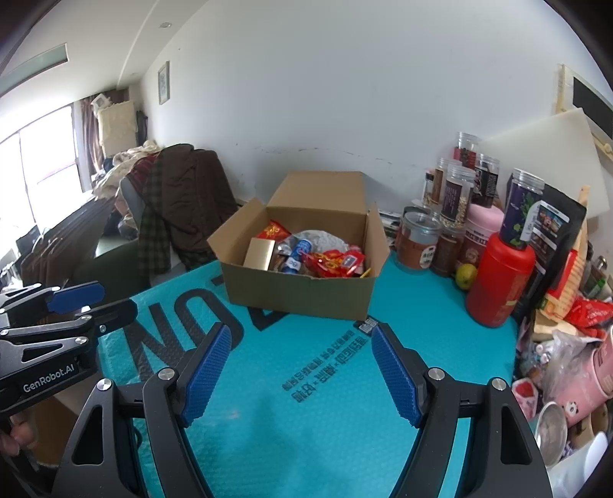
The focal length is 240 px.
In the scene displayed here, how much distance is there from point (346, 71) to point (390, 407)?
0.80 metres

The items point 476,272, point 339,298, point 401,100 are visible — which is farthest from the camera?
point 401,100

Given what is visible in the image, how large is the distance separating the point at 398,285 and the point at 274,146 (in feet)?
2.39

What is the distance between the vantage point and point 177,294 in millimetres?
396

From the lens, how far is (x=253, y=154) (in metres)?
0.96

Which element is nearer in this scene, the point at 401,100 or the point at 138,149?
the point at 401,100

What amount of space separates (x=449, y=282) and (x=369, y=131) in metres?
0.46

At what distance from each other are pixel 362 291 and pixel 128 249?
1.01 m

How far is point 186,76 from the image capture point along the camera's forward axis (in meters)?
1.08

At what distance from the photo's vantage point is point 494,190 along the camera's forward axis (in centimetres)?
34.6

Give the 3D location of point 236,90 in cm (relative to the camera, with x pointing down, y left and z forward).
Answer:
(-79.3, 30.7, 85.6)

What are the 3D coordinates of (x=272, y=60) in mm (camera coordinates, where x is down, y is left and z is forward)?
(-773, 112, 656)

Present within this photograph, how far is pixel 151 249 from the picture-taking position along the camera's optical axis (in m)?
0.74

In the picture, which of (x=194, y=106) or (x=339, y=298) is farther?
(x=194, y=106)

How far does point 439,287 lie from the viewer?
1.375 ft

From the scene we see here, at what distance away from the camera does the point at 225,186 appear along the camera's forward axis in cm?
94.8

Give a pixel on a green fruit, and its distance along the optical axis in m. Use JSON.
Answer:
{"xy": [466, 276], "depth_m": 0.384}

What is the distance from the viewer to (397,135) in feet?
1.75
